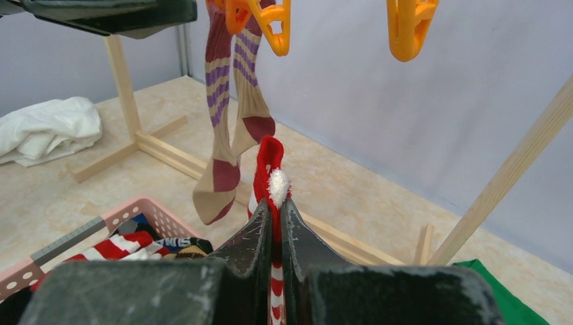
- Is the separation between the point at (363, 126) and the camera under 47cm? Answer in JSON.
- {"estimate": false}
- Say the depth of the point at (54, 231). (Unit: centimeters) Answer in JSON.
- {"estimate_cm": 45.0}
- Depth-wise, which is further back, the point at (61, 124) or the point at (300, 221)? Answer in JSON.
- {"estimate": "point at (61, 124)"}
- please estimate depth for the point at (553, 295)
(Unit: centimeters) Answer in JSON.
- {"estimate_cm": 48.0}
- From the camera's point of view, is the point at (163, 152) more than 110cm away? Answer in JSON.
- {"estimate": false}
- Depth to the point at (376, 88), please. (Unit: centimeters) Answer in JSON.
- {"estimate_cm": 60.6}
